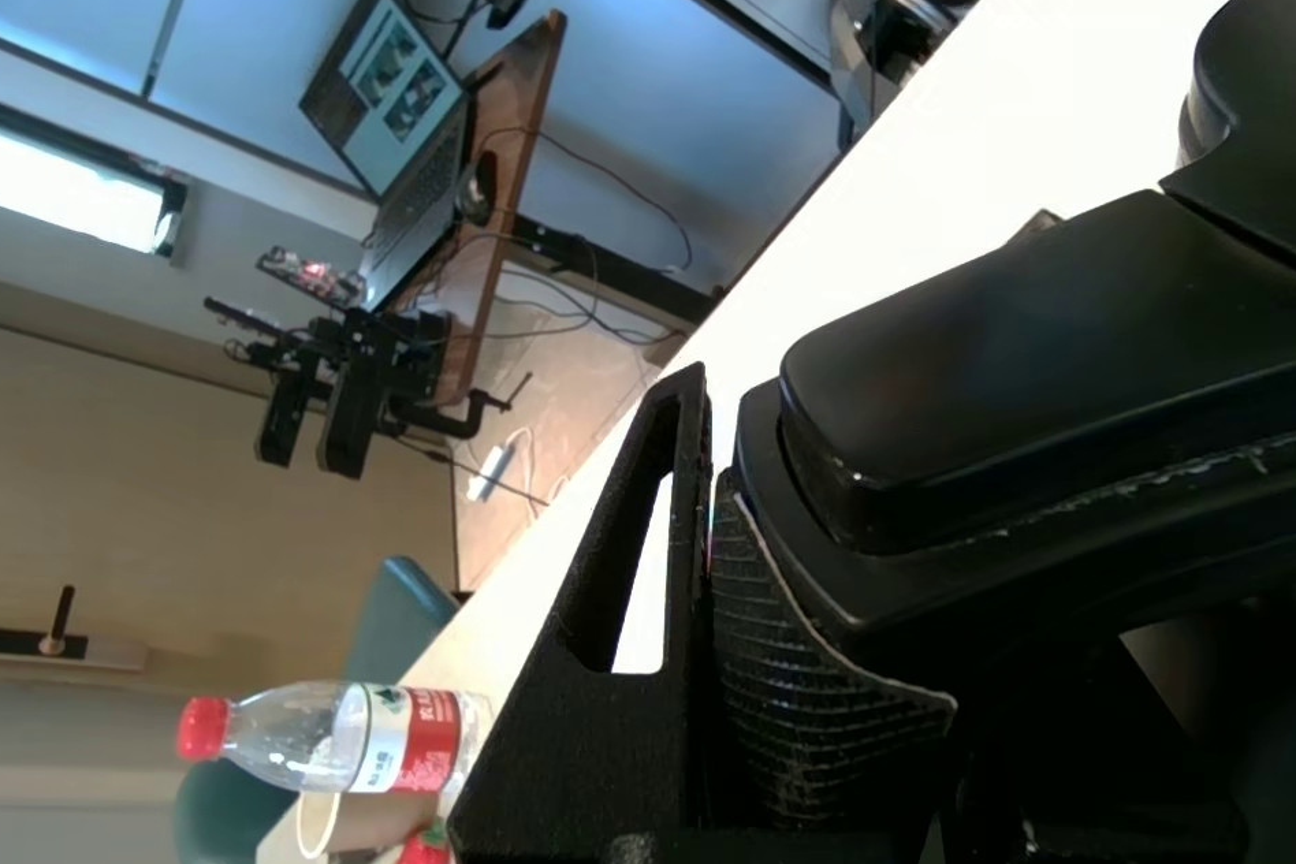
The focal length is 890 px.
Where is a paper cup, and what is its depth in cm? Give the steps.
Position in the image: (356, 820)
Endpoints: (295, 825), (424, 825)
Span in the image = 424 − 295 = 129 px
Actual span ≈ 9.4 cm
Distance from the camera = focal length × actual span ÷ span in the image = 890 × 9.4 ÷ 129 = 64.9 cm
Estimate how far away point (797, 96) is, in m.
1.76
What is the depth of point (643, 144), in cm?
176.5
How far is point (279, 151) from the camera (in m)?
1.58
